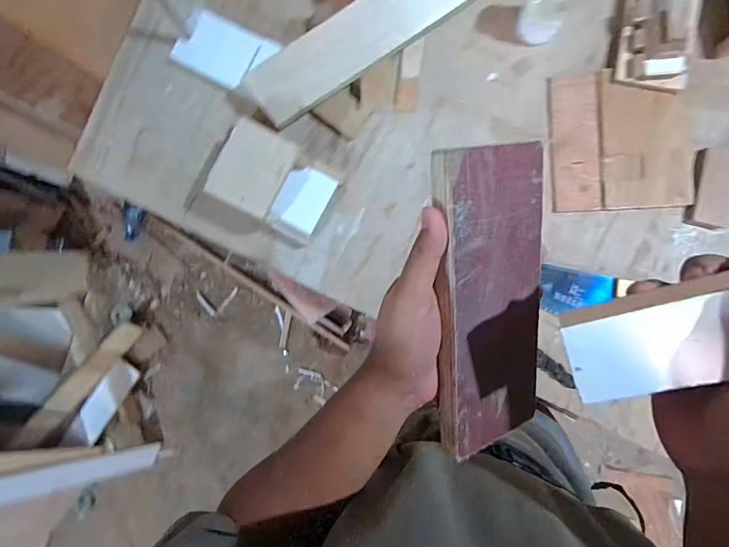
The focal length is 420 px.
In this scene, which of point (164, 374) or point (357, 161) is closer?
point (357, 161)

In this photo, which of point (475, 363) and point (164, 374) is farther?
point (164, 374)

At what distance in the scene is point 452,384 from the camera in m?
0.288

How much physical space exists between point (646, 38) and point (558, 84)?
5.04 inches

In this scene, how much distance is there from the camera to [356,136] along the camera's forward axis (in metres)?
0.699

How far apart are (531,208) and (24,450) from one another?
1861 mm

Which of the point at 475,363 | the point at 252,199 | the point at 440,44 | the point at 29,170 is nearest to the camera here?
the point at 475,363

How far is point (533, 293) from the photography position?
30.6 cm

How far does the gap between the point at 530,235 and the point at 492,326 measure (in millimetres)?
70

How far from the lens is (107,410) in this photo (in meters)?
1.559

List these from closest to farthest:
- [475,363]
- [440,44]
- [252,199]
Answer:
[475,363] → [252,199] → [440,44]

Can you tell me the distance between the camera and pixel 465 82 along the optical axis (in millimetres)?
689

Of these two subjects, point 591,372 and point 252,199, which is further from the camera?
point 252,199

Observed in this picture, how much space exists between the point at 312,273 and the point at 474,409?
45.6cm

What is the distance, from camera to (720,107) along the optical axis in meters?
0.648

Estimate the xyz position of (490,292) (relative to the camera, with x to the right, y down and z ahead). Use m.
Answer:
(0.085, 0.013, 0.281)

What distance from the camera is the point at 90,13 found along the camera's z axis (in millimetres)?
1111

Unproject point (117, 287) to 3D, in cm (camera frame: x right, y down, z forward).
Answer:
(-93.1, 5.3, 156.3)

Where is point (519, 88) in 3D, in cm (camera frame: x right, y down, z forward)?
(25.5, -30.3, 68.2)

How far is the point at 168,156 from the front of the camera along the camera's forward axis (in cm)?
71.8

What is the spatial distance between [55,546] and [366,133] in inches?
77.27

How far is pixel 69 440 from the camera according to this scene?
151.9cm

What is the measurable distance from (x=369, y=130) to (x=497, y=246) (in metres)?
0.479
